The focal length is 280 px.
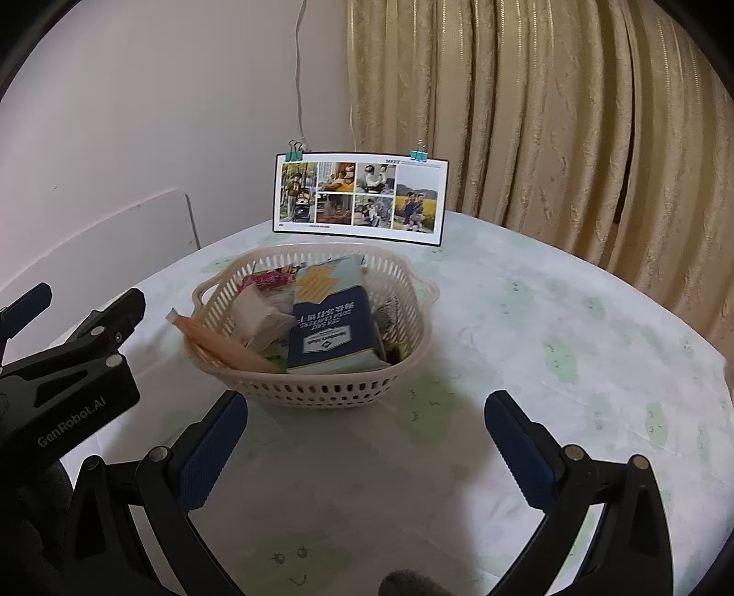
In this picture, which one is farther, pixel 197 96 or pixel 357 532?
pixel 197 96

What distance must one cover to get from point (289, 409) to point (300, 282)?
10.0 cm

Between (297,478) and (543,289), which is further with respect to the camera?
(543,289)

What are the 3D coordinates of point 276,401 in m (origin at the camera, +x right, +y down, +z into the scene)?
(-0.058, 0.059, 0.171)

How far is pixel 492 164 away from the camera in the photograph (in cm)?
73.0

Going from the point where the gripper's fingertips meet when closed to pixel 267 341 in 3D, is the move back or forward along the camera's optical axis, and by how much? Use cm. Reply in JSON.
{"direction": "forward", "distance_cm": 4.3}

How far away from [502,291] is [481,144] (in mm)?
656

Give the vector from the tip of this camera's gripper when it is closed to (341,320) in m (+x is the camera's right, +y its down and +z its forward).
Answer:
(-0.016, -0.030, 0.046)

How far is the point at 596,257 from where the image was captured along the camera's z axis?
24.72 inches

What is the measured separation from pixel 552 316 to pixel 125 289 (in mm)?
1027

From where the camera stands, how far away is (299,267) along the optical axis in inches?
10.16

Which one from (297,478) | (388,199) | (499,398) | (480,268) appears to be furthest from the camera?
(388,199)

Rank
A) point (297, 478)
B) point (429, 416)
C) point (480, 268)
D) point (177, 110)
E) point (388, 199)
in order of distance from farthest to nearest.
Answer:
point (177, 110) > point (388, 199) > point (480, 268) > point (429, 416) > point (297, 478)

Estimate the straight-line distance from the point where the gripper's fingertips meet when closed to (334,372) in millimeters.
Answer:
26

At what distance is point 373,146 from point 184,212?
2.500ft

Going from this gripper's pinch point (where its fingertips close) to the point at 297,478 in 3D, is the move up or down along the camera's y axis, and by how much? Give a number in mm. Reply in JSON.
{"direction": "down", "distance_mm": 73}

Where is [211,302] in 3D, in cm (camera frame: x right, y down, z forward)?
(-11.8, -0.6, 19.2)

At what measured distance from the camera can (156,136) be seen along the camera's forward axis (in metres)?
0.525

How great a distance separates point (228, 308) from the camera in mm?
215

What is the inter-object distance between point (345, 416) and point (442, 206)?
35.4 cm

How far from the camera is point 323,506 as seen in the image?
0.141 metres

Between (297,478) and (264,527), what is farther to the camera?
(297,478)

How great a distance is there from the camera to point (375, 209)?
0.433 m

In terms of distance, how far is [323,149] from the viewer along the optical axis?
101.3 centimetres

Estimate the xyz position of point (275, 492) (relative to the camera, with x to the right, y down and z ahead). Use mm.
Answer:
(-57, 116, 146)

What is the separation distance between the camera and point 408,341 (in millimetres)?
189

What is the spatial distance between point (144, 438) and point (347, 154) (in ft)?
1.518
